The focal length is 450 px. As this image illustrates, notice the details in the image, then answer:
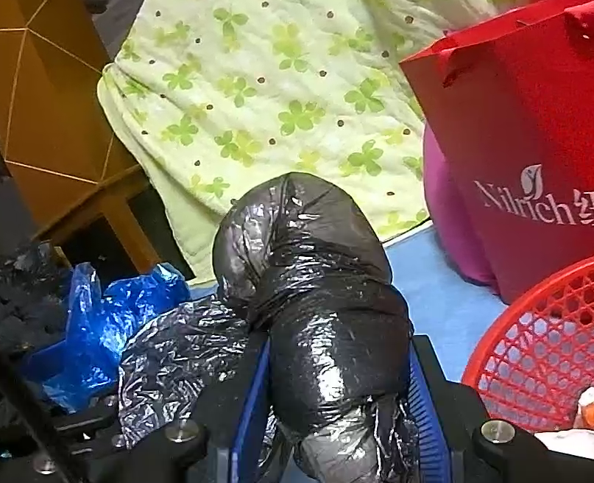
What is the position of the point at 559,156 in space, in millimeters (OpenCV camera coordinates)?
(195, -63, 293)

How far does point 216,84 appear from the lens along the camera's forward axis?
4.098 ft

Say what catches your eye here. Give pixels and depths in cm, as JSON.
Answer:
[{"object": "knotted black plastic bag", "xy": [327, 325], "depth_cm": 11.7}]

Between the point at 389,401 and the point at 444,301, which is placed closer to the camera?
the point at 389,401

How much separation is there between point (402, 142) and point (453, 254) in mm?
524

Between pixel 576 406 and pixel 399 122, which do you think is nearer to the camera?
pixel 576 406

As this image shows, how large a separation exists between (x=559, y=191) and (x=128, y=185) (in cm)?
127.9

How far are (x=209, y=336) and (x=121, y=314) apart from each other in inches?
3.17

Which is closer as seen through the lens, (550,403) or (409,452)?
(409,452)

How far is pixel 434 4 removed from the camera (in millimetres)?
758

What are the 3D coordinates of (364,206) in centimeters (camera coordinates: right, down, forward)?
(16.4, -8.4, 108.7)

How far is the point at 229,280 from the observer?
14.8 centimetres

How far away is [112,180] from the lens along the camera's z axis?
1.29m

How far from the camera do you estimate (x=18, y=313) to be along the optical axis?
3.005ft

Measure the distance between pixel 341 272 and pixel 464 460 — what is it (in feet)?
0.23

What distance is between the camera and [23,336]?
2.784 feet

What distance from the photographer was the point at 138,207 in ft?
4.47

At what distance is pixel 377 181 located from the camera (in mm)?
1097
